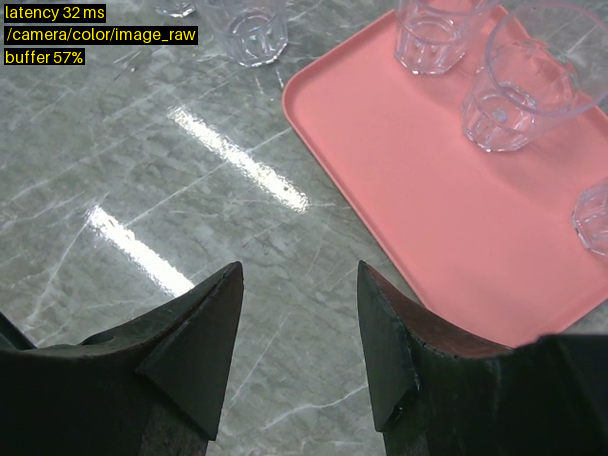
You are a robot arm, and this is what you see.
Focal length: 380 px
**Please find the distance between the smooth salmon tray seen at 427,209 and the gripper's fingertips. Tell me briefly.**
20.6 cm in a straight line.

